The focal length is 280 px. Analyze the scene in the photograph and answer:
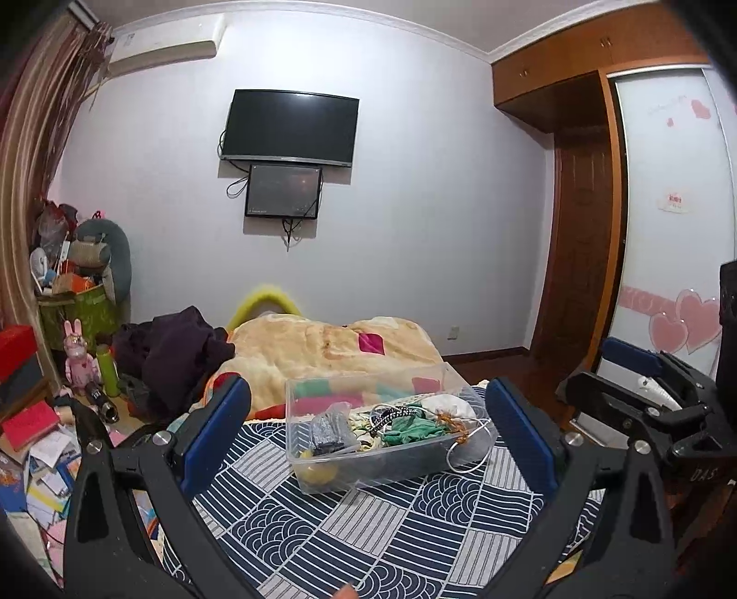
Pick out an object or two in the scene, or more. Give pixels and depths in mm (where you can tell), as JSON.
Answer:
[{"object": "wardrobe", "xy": [668, 231]}, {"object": "beige blanket", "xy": [323, 350], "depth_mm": 805}, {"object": "green cloth", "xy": [415, 431], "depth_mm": 291}, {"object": "blue patterned cloth", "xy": [369, 530], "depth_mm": 222}, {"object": "grey bag", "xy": [330, 433], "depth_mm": 279}, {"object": "clear plastic bin", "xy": [323, 466]}]

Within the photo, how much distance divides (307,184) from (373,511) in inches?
56.57

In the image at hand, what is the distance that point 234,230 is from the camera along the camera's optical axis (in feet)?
4.537

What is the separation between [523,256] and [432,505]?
7.254ft

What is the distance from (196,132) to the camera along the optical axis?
115.9 cm

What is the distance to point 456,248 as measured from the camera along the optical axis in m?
1.818

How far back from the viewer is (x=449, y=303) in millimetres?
1913

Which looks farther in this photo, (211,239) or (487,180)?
(487,180)

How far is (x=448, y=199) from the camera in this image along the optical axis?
5.617 feet

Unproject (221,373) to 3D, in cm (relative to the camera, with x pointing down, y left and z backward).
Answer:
(19.5, 38.3, -64.7)

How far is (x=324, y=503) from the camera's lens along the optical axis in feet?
0.833

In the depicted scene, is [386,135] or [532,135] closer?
[386,135]

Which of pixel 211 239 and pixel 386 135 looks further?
pixel 386 135

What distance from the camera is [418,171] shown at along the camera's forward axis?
160.5cm

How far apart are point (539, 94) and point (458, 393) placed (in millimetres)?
2014

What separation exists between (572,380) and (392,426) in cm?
24.7

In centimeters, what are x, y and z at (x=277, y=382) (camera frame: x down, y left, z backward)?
(21.1, 23.1, -66.7)

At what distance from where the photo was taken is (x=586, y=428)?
102.6 cm
